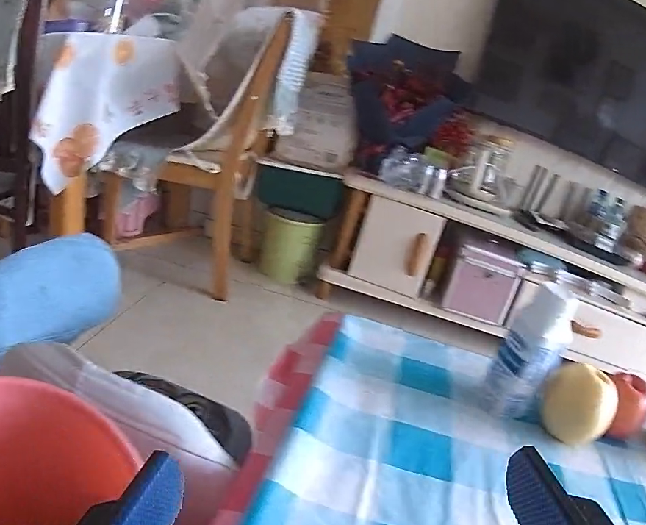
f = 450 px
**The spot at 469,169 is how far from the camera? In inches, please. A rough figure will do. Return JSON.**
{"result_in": 55}

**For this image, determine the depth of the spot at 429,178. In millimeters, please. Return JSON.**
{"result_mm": 1357}

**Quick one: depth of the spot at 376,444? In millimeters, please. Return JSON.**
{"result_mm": 327}

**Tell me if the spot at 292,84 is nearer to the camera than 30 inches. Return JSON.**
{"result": false}

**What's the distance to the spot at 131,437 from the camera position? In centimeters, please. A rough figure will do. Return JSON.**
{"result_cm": 28}

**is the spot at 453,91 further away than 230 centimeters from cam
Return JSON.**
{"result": false}

